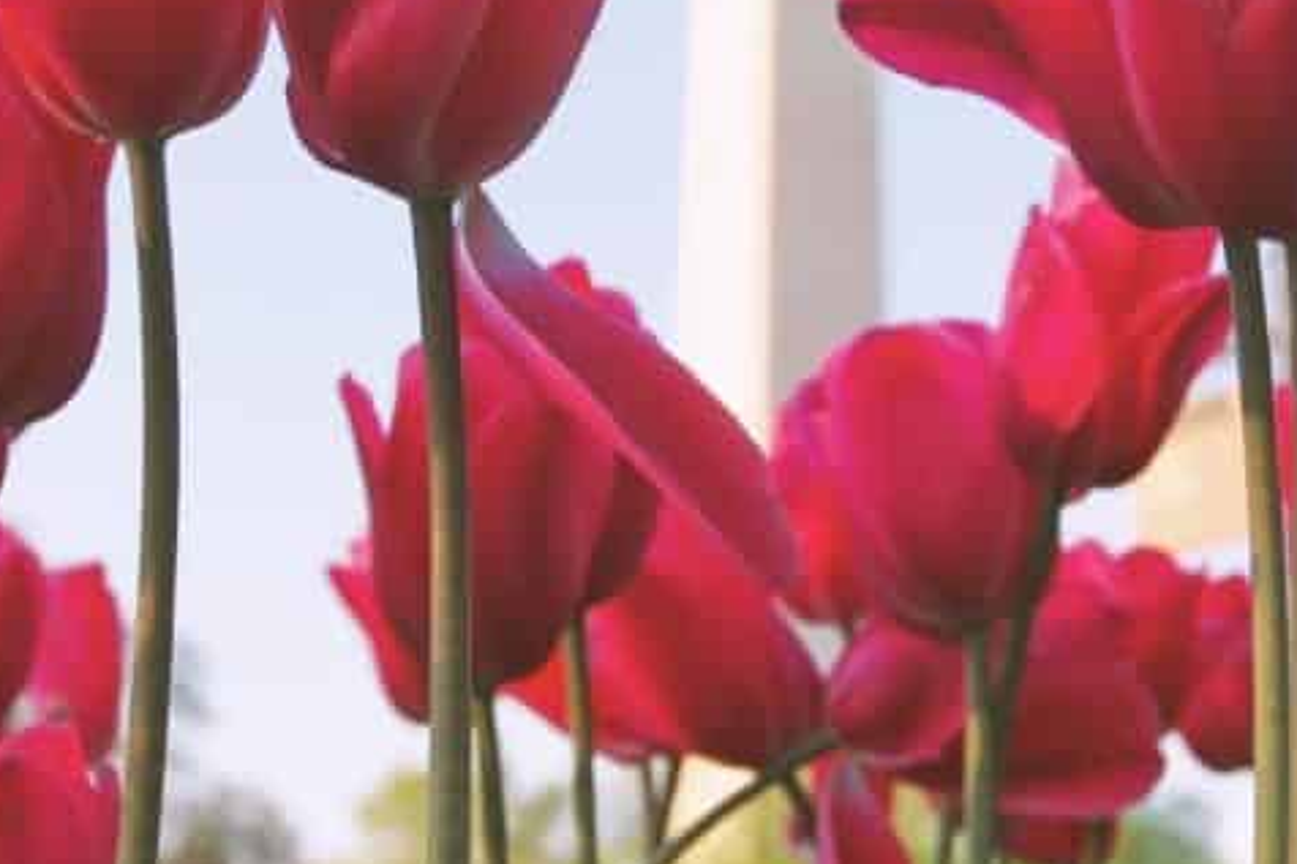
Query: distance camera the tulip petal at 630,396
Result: Roughly 63.1 centimeters from the viewpoint.
